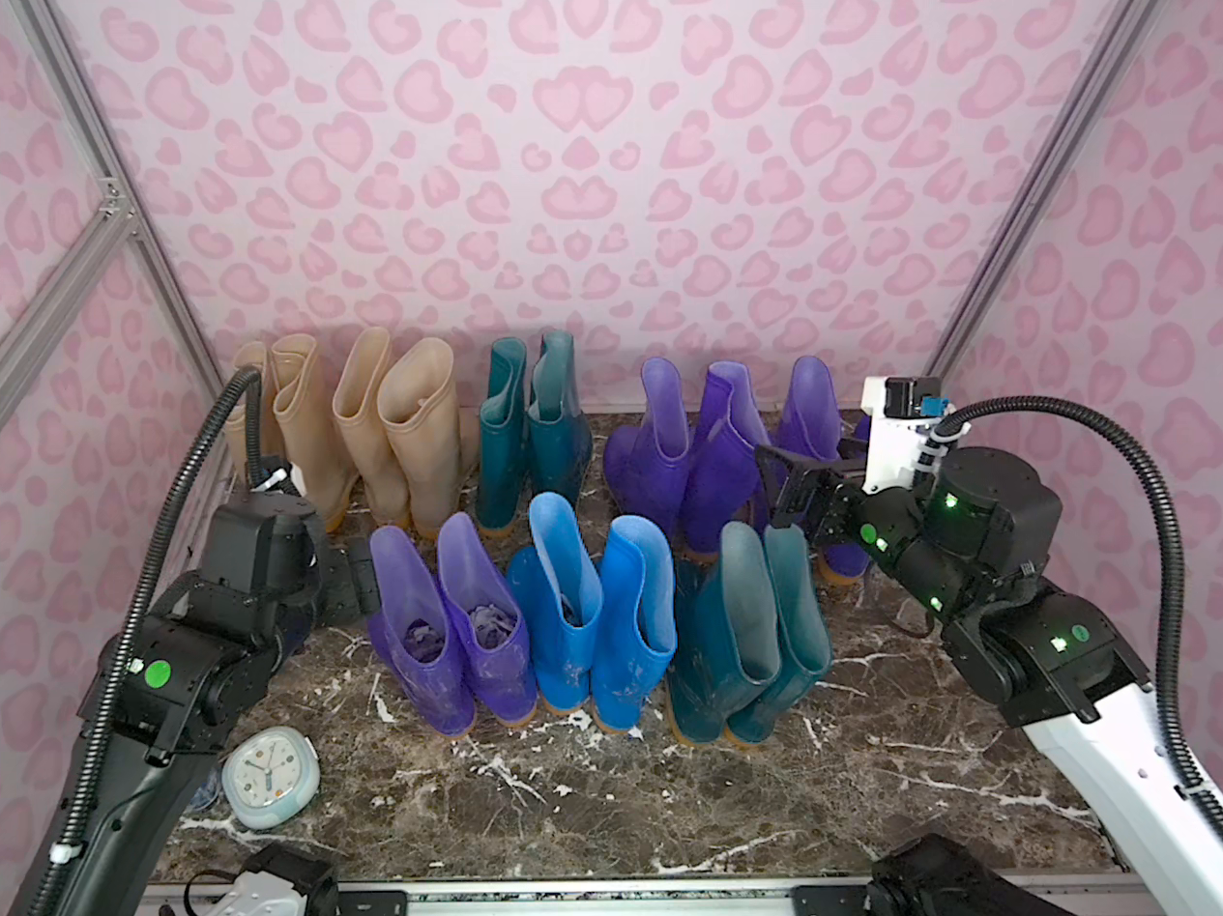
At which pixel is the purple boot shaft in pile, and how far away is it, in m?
(731, 433), 0.841 m
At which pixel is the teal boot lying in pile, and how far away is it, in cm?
(561, 442), 87.3 cm
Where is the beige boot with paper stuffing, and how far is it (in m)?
(417, 391), 0.942 m
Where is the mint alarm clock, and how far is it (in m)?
(270, 777), 0.830 m
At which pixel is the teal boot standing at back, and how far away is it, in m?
(501, 457), 0.908 m
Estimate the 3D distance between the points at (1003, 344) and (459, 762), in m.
0.964
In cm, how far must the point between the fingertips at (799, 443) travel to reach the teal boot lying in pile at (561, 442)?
29.8
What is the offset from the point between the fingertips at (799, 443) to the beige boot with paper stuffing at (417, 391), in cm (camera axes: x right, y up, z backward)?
-39.6, 7.8, -27.9
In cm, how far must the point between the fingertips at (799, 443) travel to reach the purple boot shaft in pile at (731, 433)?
18.0
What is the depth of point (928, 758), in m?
0.865
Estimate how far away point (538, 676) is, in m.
0.870
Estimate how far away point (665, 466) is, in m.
0.828
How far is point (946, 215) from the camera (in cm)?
100.3
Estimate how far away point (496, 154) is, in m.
0.946
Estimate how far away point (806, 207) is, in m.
0.996
